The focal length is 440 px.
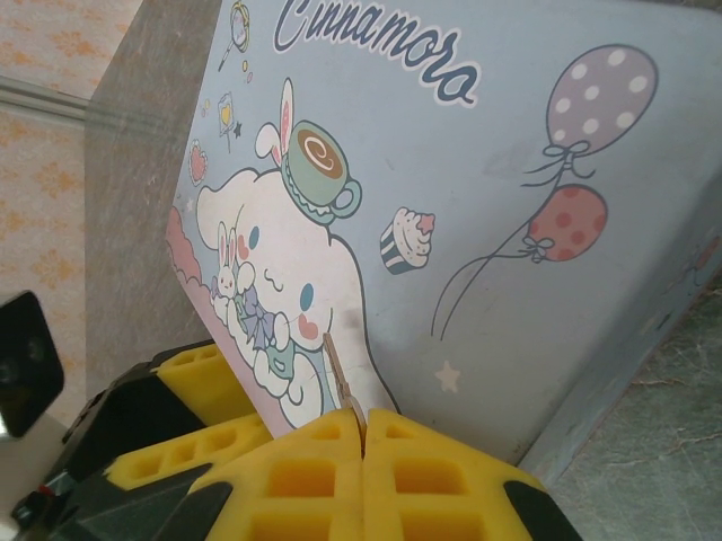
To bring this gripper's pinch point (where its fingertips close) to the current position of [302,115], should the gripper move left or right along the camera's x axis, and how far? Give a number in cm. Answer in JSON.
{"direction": "left", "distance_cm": 1.8}

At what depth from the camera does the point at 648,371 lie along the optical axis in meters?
0.127

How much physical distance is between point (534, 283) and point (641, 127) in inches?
1.16

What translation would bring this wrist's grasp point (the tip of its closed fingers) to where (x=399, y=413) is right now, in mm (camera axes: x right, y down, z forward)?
(7, -3, 4)

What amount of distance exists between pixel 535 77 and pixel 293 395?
9.9 centimetres

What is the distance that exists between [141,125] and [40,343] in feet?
1.232

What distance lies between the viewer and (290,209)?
0.127m

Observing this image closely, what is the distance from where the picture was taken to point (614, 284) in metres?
0.069

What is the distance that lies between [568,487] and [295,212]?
0.124 m

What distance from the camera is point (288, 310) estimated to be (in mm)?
127

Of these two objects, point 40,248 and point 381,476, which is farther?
point 40,248

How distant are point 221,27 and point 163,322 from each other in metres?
0.309

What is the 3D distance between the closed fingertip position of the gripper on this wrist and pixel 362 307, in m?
0.028

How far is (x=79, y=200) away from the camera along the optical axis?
696mm

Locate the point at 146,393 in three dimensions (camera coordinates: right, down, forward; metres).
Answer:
(-0.098, 0.057, 0.196)

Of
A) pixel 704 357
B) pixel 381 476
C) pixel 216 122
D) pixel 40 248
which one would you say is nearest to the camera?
pixel 381 476

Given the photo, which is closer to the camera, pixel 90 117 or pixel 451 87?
pixel 451 87

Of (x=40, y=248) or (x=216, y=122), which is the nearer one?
(x=216, y=122)

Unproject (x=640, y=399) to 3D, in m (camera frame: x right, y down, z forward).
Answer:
(0.081, 0.039, 0.128)

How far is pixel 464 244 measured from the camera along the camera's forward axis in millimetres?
87

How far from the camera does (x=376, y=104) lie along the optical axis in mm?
104

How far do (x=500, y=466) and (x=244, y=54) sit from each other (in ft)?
0.483

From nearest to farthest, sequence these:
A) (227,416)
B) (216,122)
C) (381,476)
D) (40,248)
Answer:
(381,476)
(216,122)
(227,416)
(40,248)

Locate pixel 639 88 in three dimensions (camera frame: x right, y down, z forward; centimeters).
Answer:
(4.3, -2.8, 6.9)

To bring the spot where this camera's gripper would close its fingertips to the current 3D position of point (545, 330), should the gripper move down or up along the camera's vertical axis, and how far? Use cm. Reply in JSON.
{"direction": "up", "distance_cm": 2.4}

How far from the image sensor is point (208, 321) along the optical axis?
0.166 metres

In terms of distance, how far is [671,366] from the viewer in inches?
4.85
